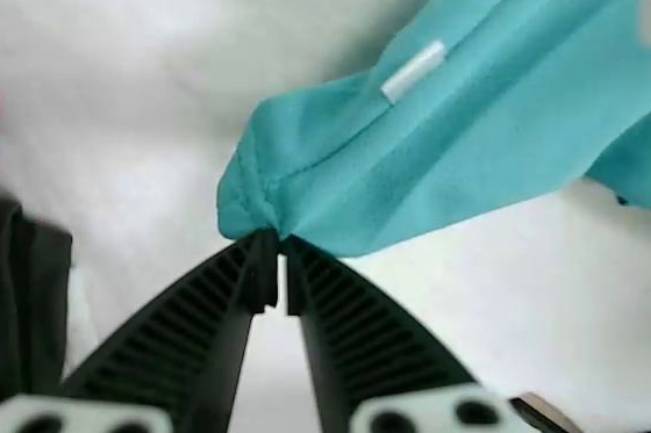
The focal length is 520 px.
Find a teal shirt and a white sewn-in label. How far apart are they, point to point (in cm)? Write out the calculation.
Teal shirt: pixel (548, 96), depth ≈ 14.6 cm
White sewn-in label: pixel (431, 57), depth ≈ 13.8 cm
Offset across the image ≈ 3.5 cm
Depth offset = 14.6 − 13.8 = 0.8 cm
Distance = √(offset across the image² + depth offset²) = √(3.5² + 0.8²) = 3.6 cm
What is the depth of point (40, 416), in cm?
7.3
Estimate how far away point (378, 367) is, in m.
0.089
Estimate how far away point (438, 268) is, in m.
0.192
